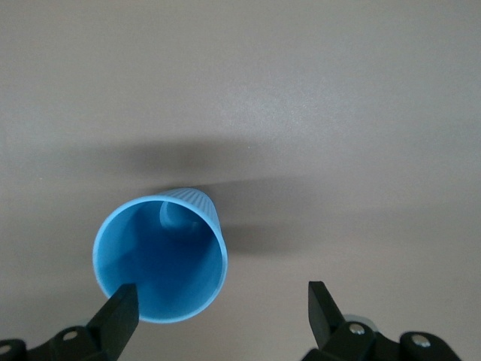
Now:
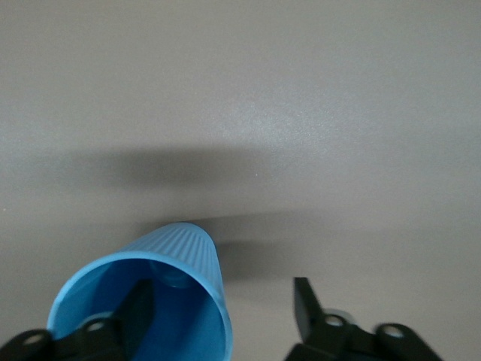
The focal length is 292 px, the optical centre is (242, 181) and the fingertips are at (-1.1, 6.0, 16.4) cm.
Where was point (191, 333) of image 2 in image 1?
[198, 269]
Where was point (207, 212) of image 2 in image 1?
[210, 180]
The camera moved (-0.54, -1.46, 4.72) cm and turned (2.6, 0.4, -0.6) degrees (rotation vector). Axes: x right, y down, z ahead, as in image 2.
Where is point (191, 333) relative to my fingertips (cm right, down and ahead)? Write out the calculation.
Match in image 1: (198, 269)
Lens distortion: small
With the camera's turn undone = (198, 269) rotated by (-2.6, -0.4, 0.6) degrees = (194, 283)
Parallax in y = 283 - 333 = -50 px
Pixels from centre = 283 - 181 = 102 px
Depth = (focal length * move down - pixels from centre * move ahead) / parallax = (292 * (-1.46) - 102 * 4.72) / (-50) = (-426.32 - 481.44) / (-50) = -907.76 / (-50) = 18.2 cm
Right of the camera = (x - centre x) * depth / focal length = (191 - 242) * 18.2 / 292 = -3.2 cm
Down from the camera = (y - centre y) * depth / focal length = (333 - 181) * 18.2 / 292 = 9.5 cm
Offset = (right, down, depth) - fingertips = (-3.2, 9.5, 18.2) - (-1.1, 6.0, 16.4) = (-2.1, 3.5, 1.8) cm
Between the fingers? no
